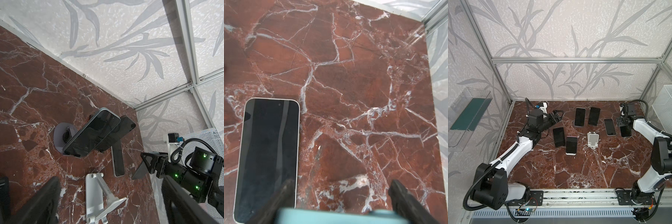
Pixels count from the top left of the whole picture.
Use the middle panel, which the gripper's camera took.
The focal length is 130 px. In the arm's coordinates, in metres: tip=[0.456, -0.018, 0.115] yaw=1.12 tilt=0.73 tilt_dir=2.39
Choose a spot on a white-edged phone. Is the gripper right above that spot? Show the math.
White-edged phone: at (268, 155)
Where the gripper would land: (339, 185)
Offset right in the picture ≈ -0.072 m
Offset up in the picture ≈ 0.015 m
Picture right, in the arm's axes = (cos(yaw), sin(yaw)) = (cos(1.12), sin(1.12)) = (0.436, 0.900)
Picture up, in the arm's axes = (-sin(yaw), cos(yaw)) = (-0.900, 0.436)
Move = offset right × picture right + offset up × picture up = -0.072 × (0.436, 0.900) + 0.015 × (-0.900, 0.436) = (-0.045, -0.058) m
Target = tip + move = (0.456, -0.018) + (-0.045, -0.058) = (0.411, -0.076) m
Distance to move = √((-0.045)² + (-0.058)²) = 0.073 m
Lined up (within 0.02 m)? 0.073 ≥ 0.02, so no
